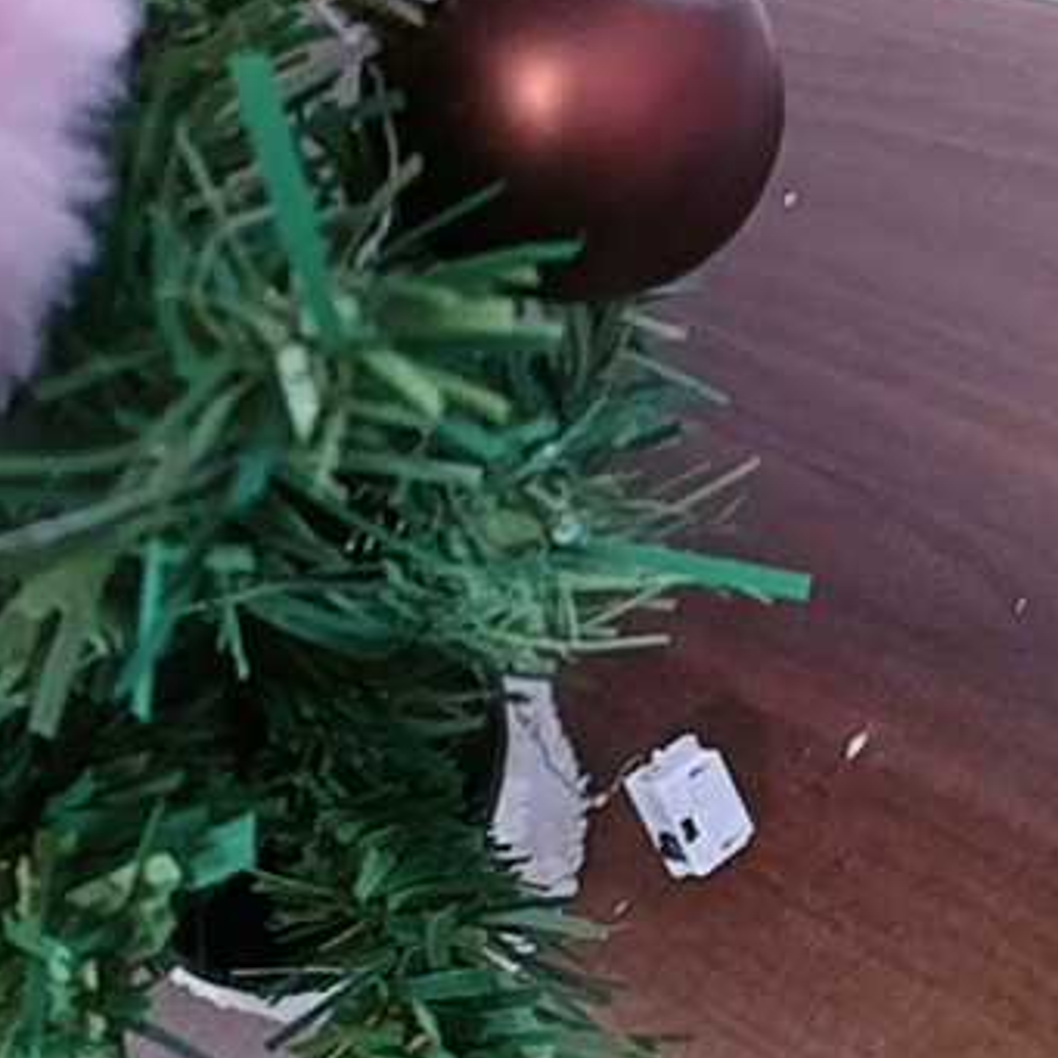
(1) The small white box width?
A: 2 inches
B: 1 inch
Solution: B
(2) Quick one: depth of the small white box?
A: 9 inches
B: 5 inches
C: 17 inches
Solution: A
